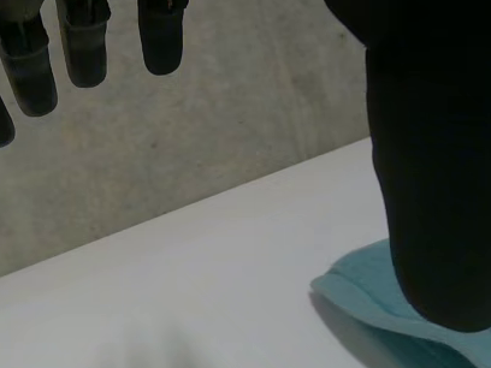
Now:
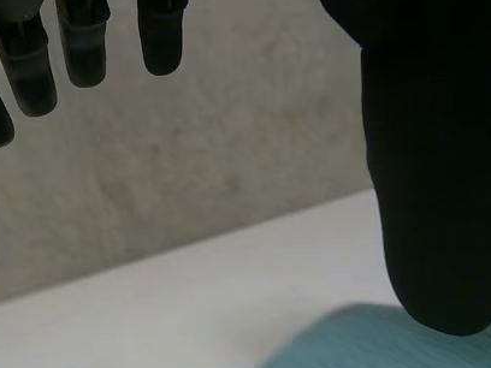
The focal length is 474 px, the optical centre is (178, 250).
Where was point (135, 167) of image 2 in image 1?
[324, 57]
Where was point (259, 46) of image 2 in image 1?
out of view
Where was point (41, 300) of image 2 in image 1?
[245, 190]
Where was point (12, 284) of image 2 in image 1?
[217, 179]
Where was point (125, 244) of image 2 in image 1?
[316, 136]
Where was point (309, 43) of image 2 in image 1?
out of view
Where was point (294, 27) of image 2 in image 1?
out of view
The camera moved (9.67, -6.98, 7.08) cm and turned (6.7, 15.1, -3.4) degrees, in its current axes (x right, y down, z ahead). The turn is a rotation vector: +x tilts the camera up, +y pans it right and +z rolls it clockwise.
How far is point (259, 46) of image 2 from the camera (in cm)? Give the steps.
Same point in image 1: out of view, so can't triangulate
Depth by eye ≈ 69.8 cm
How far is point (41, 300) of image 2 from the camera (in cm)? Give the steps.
Same point in image 1: (245, 190)
Lens distortion: small
With the camera's turn undone = (245, 190) rotated by (-6.7, -15.1, 3.4) degrees = (121, 246)
Shift in x = 121 − 41 = 80 px
Pixels from centre = 121 − 178 = -57 px
Depth = (focal length × move right − pixels from centre × move ahead) ÷ shift = (474 × 9.67 − (-57) × 7.08) ÷ 80 = (4583.58 − (-403.56)) ÷ 80 = 4987.14 ÷ 80 = 62.3 cm
